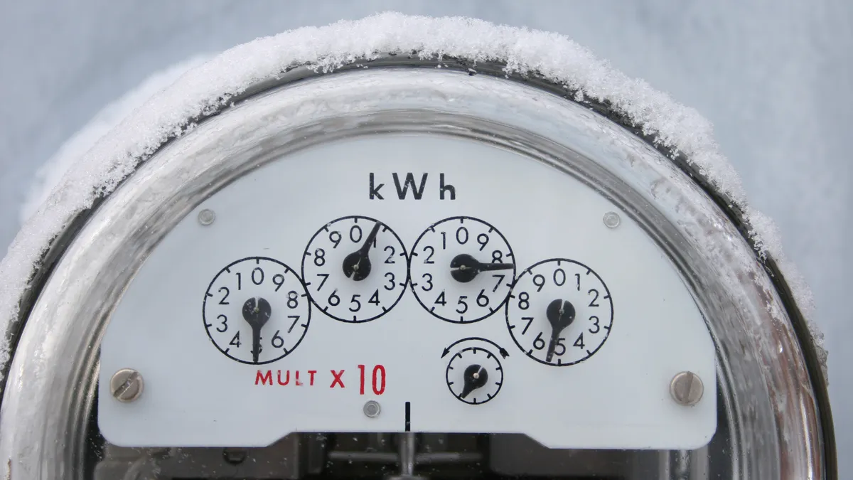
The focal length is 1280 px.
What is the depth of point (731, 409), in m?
0.26
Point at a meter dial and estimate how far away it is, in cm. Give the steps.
Location: (559, 311)
Edges: (544, 260), (574, 363)
Size in the image = √((574 - 544)² + (363 - 260)²) = 107 px
Physical size ≈ 2.1 cm
Distance from the camera = focal length · physical size / size in the image = 1280 · 2.1 / 107 = 25.1 cm
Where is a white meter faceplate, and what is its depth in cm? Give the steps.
Location: (409, 307)
Edges: (115, 307), (699, 311)
Size in the image = √((699 - 115)² + (311 - 307)²) = 584 px
Physical size ≈ 11.6 cm
Distance from the camera = focal length · physical size / size in the image = 1280 · 11.6 / 584 = 25.4 cm
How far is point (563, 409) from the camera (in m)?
0.25
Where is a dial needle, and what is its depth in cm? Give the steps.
Location: (256, 321)
Edges: (255, 362), (257, 297)
Size in the image = √((257 - 255)² + (362 - 297)²) = 65 px
Physical size ≈ 1.3 cm
Distance from the camera = focal length · physical size / size in the image = 1280 · 1.3 / 65 = 25.6 cm
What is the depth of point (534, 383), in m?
0.26
